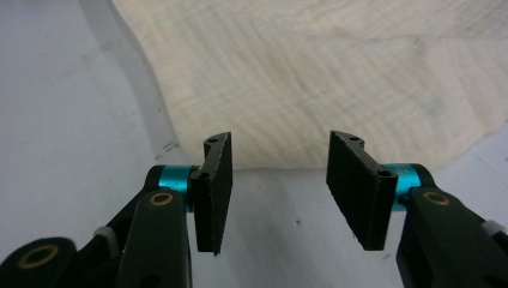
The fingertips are 30 mm off the table.
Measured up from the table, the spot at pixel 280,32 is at 0 mm.
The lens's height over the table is 137 mm.
